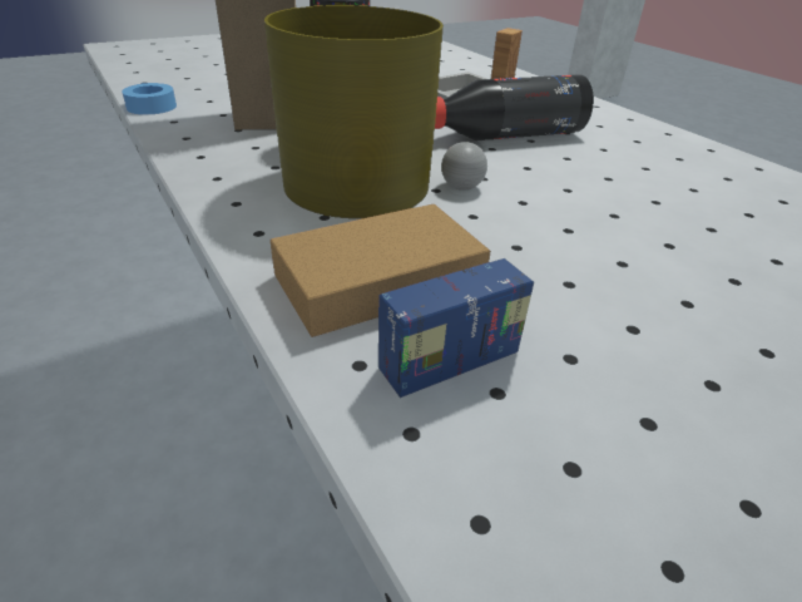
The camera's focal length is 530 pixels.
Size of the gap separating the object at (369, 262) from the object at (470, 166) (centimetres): 7.1
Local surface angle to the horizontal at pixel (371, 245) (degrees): 0
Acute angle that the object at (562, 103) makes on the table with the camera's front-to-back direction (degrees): 71
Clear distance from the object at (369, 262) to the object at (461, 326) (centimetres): 3.6
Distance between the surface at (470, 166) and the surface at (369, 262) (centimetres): 16.7
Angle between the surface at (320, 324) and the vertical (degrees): 0
